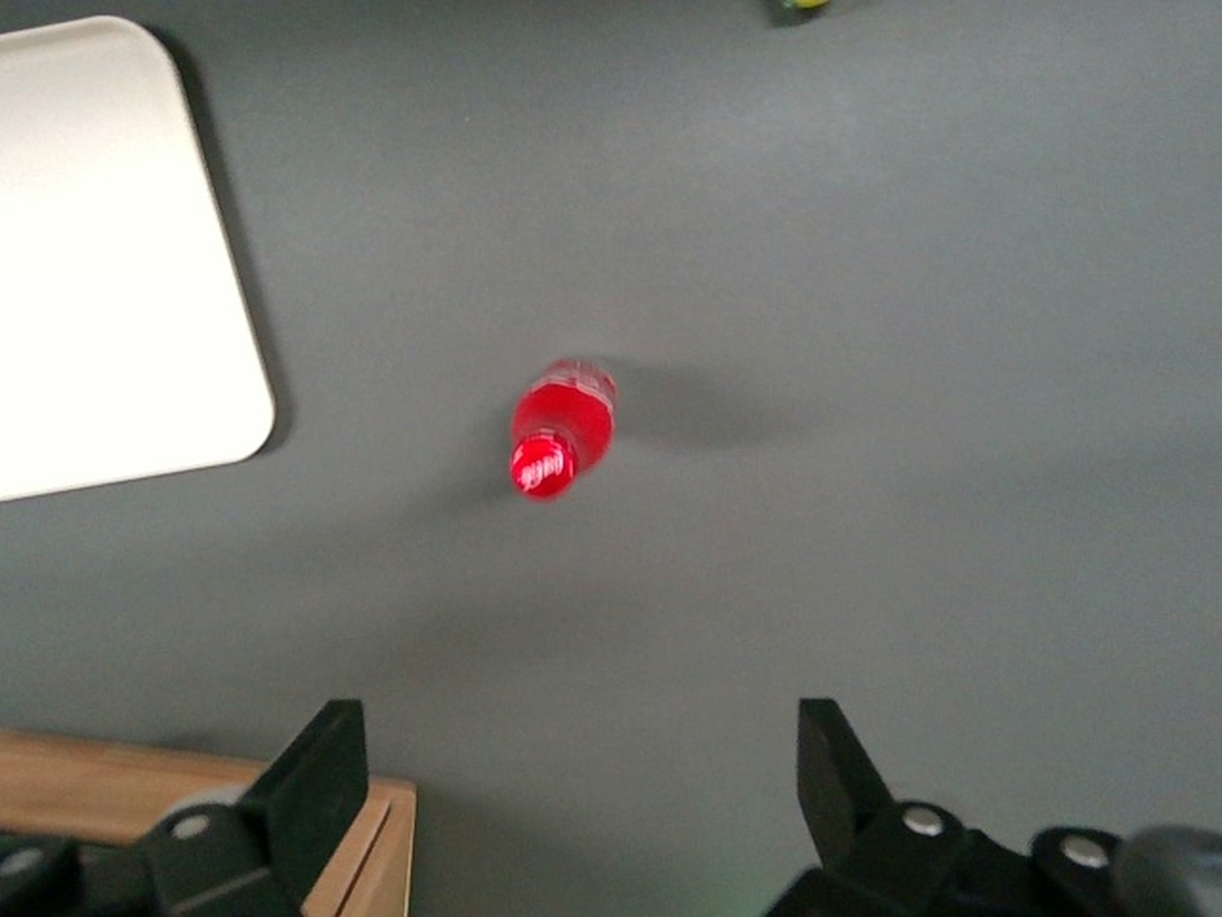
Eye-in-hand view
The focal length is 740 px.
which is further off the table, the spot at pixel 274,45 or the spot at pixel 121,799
It's the spot at pixel 121,799.
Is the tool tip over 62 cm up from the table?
no
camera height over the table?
It's 47.0 cm up.
